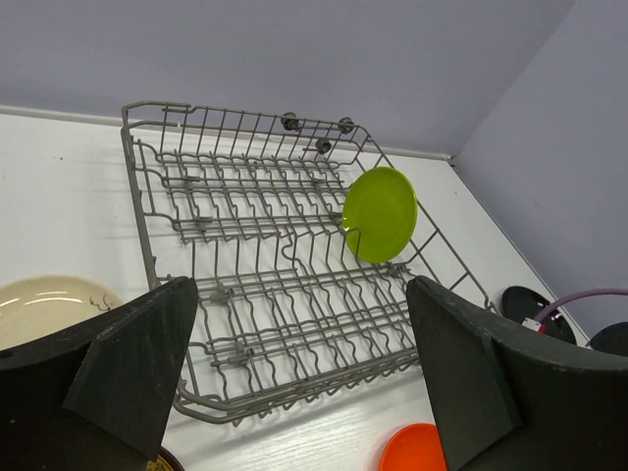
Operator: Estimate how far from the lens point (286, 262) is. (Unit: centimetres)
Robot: Approximately 55.9 centimetres.
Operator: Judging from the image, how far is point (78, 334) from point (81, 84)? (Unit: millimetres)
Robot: Approximately 630 millimetres.
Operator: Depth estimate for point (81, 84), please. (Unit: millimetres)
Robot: Approximately 578 millimetres.
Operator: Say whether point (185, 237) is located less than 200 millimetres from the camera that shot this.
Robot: No.
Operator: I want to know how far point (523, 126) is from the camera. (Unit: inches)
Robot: Approximately 34.2 inches.
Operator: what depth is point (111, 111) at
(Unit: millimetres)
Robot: Approximately 625 millimetres.
